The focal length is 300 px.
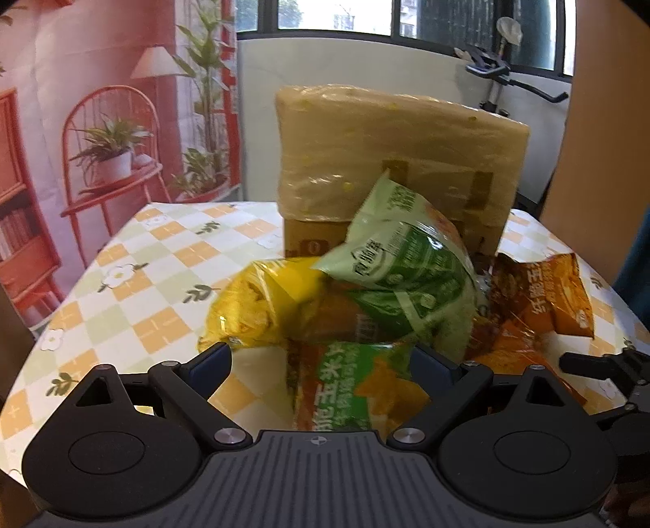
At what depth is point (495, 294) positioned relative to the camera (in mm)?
306

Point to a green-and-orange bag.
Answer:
(354,390)

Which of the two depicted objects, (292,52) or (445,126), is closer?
(445,126)

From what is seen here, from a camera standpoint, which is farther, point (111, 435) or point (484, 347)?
point (484, 347)

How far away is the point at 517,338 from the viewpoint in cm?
23.7

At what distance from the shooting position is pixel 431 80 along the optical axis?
1.39 m

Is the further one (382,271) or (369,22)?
(369,22)

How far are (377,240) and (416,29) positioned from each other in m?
1.90

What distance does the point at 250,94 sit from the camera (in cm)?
140.5

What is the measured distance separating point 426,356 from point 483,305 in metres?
0.23

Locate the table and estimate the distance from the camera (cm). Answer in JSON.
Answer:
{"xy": [134, 284], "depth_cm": 35.0}

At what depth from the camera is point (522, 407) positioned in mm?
61

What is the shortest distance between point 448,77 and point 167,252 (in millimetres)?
1757

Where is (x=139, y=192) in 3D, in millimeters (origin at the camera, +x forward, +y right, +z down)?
(933, -660, -301)

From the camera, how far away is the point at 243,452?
0.175 ft

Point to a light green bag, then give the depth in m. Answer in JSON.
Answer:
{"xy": [402, 276], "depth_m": 0.203}

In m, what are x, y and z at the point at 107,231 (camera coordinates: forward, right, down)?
(0.850, -0.734, -0.149)

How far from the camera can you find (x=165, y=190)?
3.461 ft

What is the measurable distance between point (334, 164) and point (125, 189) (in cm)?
92.7

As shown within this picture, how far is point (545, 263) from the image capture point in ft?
0.86

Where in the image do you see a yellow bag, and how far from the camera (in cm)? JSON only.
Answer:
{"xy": [260, 305], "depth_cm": 22.6}

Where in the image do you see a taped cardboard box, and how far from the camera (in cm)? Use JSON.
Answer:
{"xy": [398, 163], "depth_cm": 29.1}
